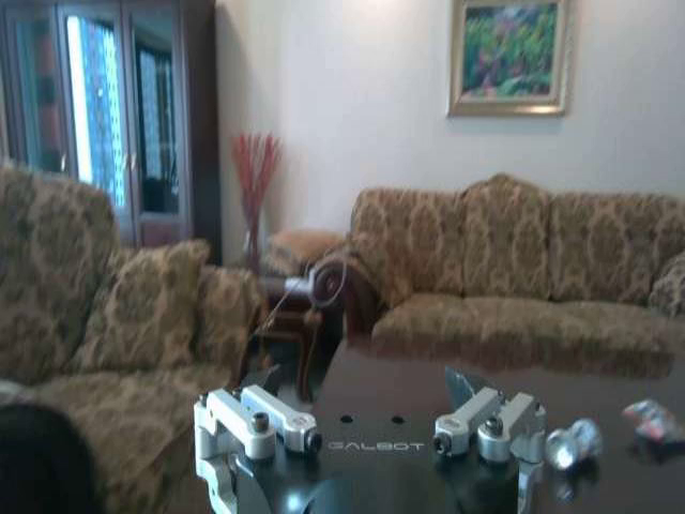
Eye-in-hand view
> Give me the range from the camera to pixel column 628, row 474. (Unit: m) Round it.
about 0.7 m
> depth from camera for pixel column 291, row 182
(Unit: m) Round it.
about 2.8 m
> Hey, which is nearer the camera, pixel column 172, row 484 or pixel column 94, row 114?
pixel column 172, row 484
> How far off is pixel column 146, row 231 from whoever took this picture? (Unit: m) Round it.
about 2.6 m
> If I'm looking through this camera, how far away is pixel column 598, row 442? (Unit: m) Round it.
about 0.7 m
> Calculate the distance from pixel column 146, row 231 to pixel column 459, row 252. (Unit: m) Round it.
about 2.3 m
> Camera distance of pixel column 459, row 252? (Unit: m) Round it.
about 2.3 m
